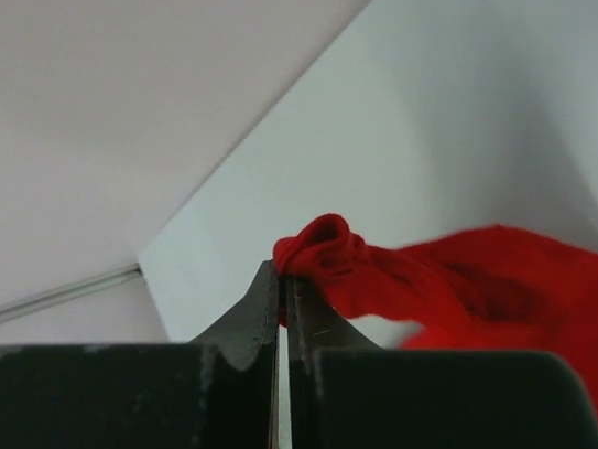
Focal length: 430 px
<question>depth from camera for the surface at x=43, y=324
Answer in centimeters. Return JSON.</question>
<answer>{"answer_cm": 89}</answer>
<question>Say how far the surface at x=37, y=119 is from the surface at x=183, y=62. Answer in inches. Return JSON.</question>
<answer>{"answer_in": 5}</answer>
